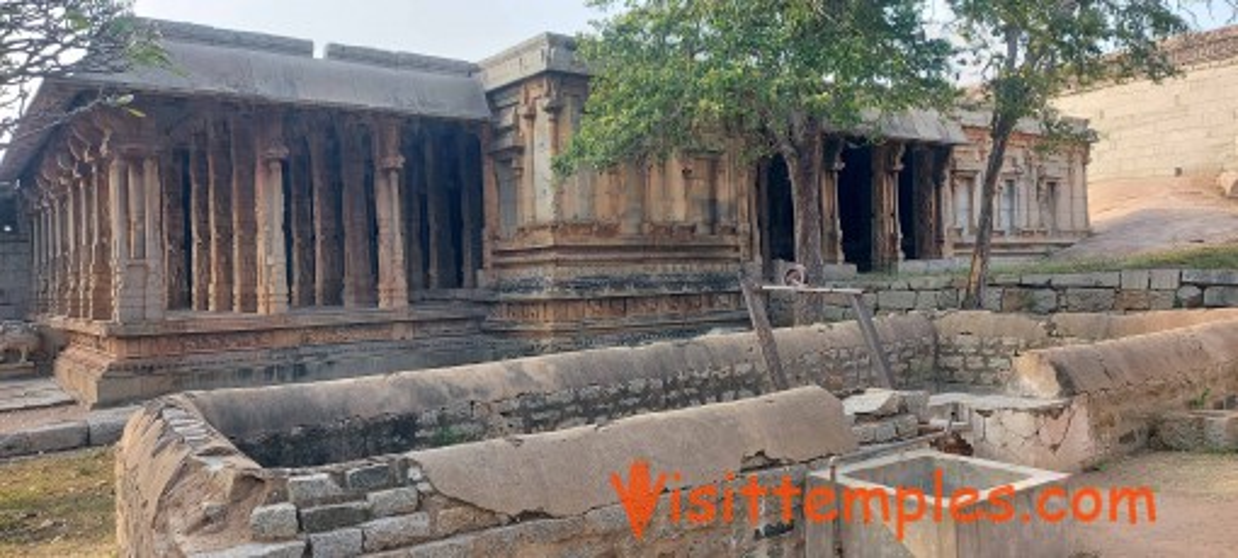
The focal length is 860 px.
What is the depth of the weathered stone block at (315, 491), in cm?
358.4
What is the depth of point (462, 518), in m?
3.826
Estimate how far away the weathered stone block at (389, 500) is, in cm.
370.7
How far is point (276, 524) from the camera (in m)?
3.457
